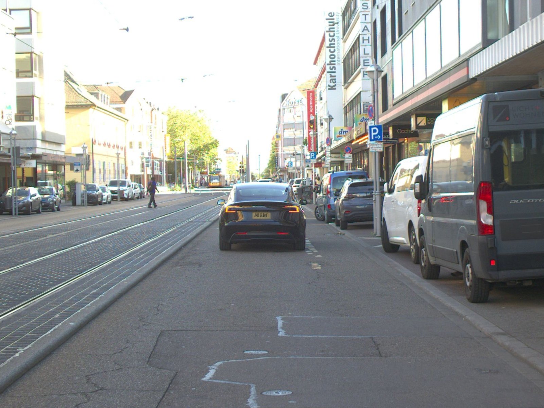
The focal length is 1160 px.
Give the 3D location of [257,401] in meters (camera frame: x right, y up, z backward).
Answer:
(-0.10, -1.35, -8.04)

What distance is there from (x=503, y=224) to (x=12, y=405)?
686 centimetres

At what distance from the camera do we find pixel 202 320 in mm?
12738

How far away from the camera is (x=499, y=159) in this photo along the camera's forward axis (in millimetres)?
12977

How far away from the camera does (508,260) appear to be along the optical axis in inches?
510

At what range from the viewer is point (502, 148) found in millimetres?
13157

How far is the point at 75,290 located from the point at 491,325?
19.1ft

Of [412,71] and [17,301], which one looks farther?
[412,71]

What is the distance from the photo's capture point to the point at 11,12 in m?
74.8

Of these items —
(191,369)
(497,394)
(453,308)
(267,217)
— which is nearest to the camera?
(497,394)

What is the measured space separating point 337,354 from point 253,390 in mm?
2037

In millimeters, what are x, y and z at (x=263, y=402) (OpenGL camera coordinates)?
(-59, -1350, -7968)

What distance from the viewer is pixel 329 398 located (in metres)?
8.08

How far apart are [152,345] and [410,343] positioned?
2384 millimetres

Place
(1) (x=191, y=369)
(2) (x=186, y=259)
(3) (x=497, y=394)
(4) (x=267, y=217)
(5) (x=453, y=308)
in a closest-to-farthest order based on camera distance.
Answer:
(3) (x=497, y=394) < (1) (x=191, y=369) < (5) (x=453, y=308) < (2) (x=186, y=259) < (4) (x=267, y=217)

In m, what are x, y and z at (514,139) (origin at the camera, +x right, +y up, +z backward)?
(2.77, 0.72, -13.27)

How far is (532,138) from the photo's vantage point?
15987 millimetres

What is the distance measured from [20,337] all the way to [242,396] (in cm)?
317

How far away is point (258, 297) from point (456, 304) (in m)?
2.52

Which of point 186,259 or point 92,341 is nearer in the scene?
point 92,341

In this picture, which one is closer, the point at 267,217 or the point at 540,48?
the point at 540,48

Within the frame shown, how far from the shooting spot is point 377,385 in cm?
864

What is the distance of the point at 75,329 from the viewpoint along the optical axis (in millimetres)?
11132
